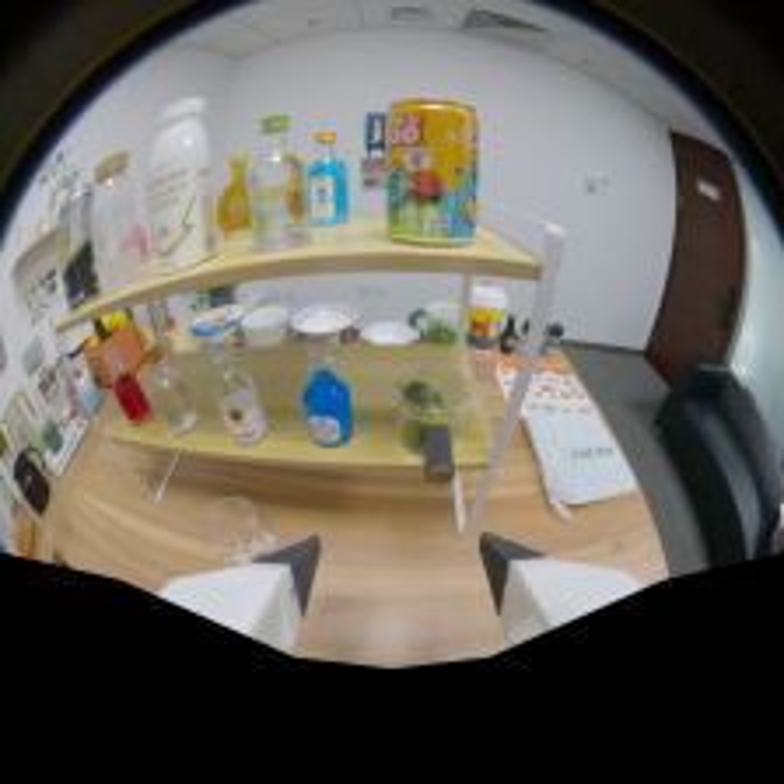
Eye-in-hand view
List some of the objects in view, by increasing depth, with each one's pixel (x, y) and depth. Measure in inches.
- yellow tin can: [432, 141]; 4.6 in
- clear glass bottle: [281, 218]; 6.0 in
- two-tier wooden shelf rack: [358, 246]; 6.3 in
- blue liquid bottle: [327, 180]; 8.3 in
- clear glass bottle: [236, 204]; 9.0 in
- clear glass bottle: [236, 393]; 9.1 in
- blue liquid bottle: [327, 397]; 9.2 in
- clear glass bottle: [169, 397]; 9.6 in
- clear drinking glass: [236, 530]; 10.6 in
- glass pot with handle: [439, 323]; 25.0 in
- white bowl: [320, 320]; 25.9 in
- white bowl: [383, 334]; 27.8 in

